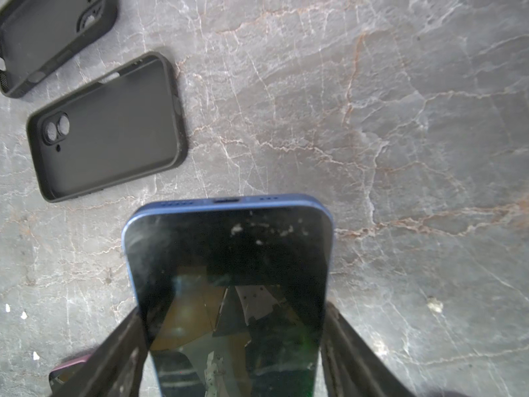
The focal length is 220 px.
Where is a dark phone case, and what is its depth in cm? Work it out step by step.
Location: (123, 142)
Edges: (92, 81), (122, 182)
Apparent span = sqrt((122 - 92)**2 + (182 - 81)**2) = 105 px
True span ~ 7.8 cm
Depth = focal length * true span / apparent span = 220 * 7.8 / 105 = 16.3 cm
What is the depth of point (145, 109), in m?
0.163
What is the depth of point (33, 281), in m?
0.226
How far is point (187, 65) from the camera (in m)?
0.150
